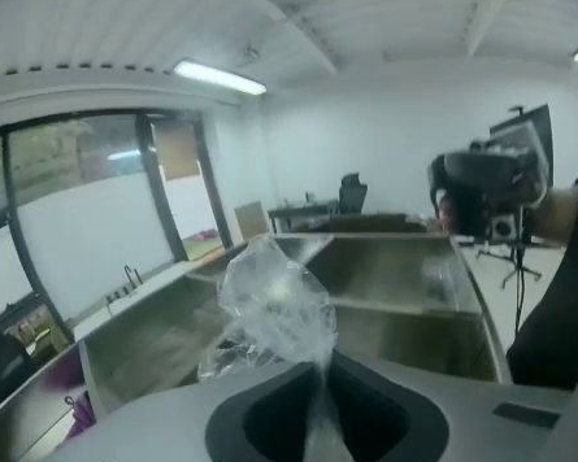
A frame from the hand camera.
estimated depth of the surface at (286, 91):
2.57 m
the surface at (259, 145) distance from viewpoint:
2.96 m
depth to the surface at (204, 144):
2.51 m
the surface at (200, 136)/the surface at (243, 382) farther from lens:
the surface at (200, 136)
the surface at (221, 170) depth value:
2.60 m
